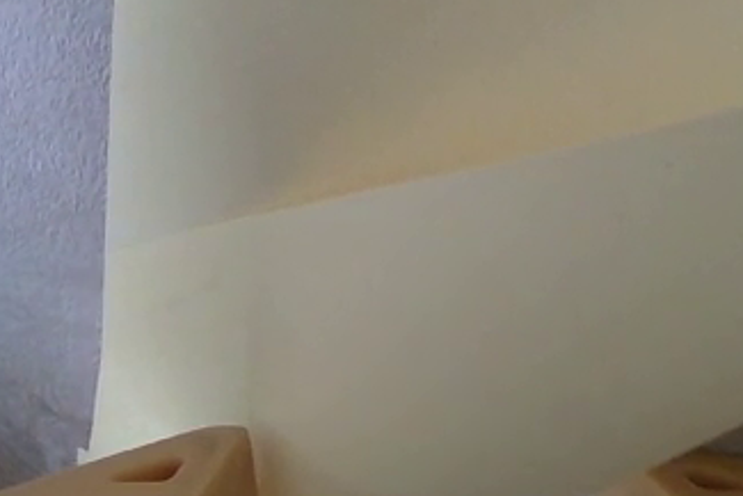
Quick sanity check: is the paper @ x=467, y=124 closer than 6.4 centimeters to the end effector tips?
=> yes
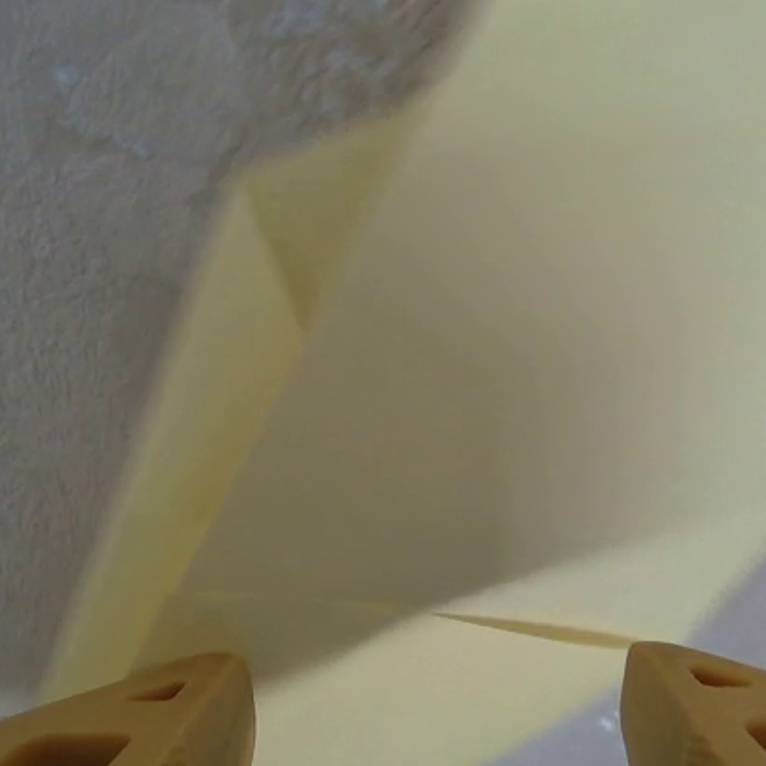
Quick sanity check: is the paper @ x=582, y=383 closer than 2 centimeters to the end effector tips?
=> no
